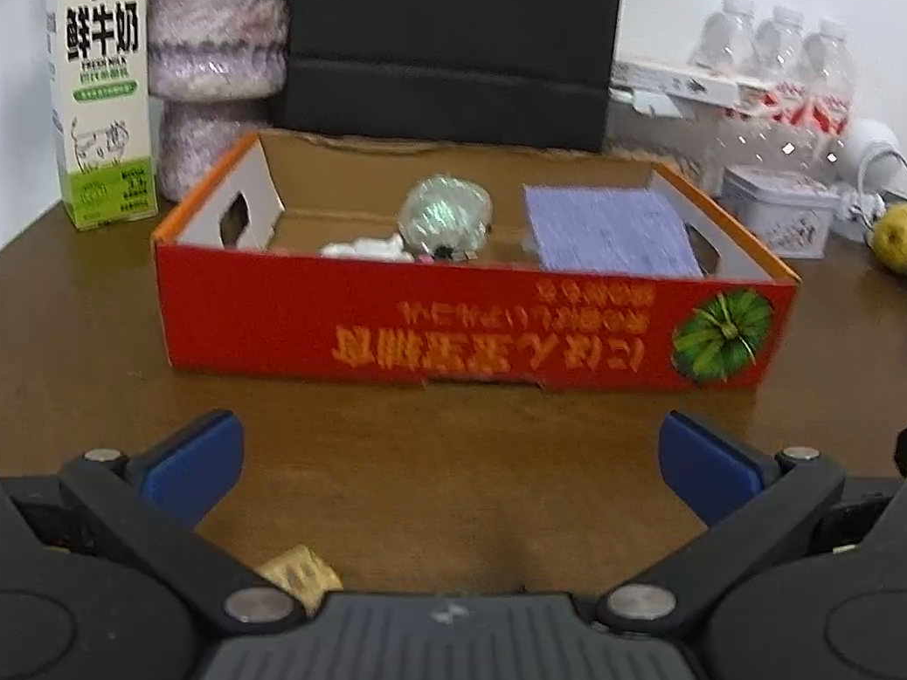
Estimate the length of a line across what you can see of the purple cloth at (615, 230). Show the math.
Physical span ≈ 9.6 cm
Endpoints: (530, 226), (687, 234)
Span in the image = √((687 - 530)² + (234 - 226)²) = 157 px
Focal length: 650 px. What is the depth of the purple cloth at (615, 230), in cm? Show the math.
Depth = focal length · physical span / span in the image = 650 · 9.6 / 157 = 39.7 cm
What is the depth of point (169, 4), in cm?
43.8
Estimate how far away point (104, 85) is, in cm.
42.9
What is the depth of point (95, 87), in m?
0.425
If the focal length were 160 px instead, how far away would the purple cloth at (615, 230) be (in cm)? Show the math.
Depth = focal length · physical span / span in the image = 160 · 9.6 / 157 = 9.8 cm
